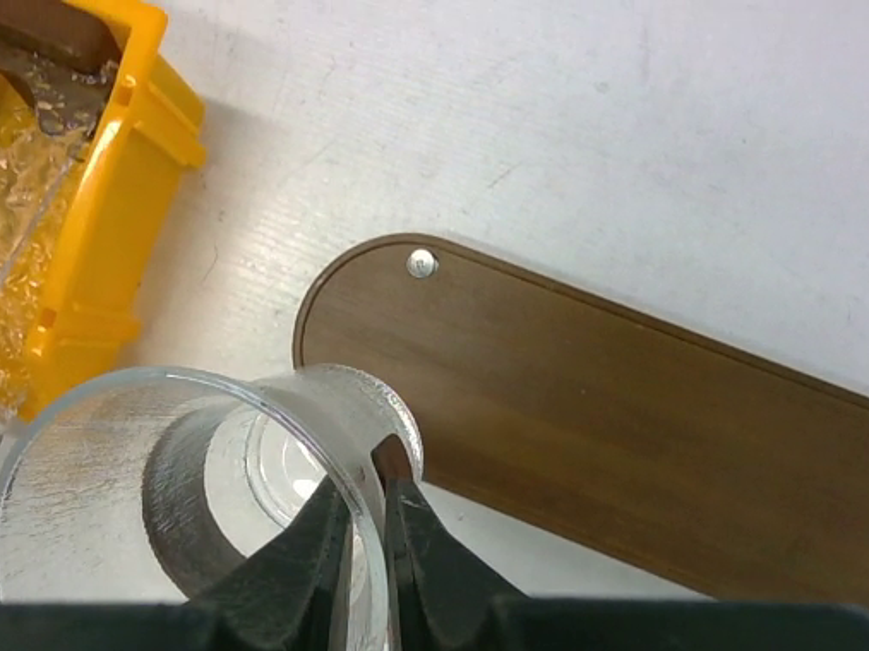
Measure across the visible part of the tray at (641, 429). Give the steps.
Real span ≈ 10.0 cm
Edge pixels: (589, 547), (672, 324)
Span in pixels = sqrt((672 - 589)^2 + (547 - 324)^2) = 238 px
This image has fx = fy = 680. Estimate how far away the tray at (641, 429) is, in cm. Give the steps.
Distance from the camera = focal length * real span / span in pixels = 680 * 10.0 / 238 = 28.6 cm
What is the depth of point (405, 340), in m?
0.292
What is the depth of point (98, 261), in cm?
27.3
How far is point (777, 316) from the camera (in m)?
0.298
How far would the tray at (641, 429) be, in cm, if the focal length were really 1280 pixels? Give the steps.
Distance from the camera = focal length * real span / span in pixels = 1280 * 10.0 / 238 = 53.8 cm
